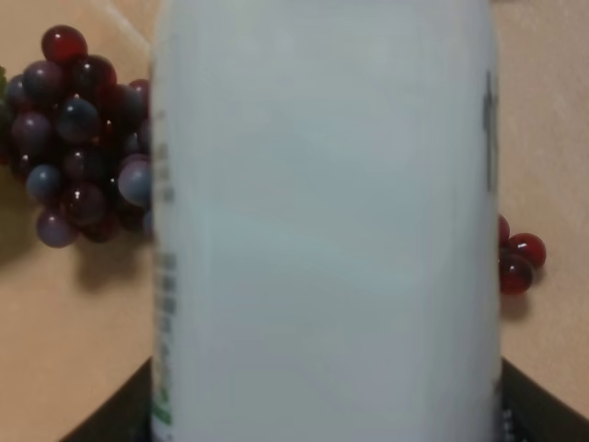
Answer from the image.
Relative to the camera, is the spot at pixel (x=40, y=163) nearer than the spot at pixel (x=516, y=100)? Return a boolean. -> True
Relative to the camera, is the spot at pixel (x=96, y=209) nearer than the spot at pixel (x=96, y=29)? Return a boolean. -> True
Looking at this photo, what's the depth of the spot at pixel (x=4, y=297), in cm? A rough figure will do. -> Approximately 28 centimeters.
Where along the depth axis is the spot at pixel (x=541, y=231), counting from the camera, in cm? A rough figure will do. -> The depth is 29 centimeters.
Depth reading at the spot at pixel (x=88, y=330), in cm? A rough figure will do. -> Around 28 centimeters.
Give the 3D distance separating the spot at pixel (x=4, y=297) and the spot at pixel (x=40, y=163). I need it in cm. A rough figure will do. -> That's roughly 7 centimeters.
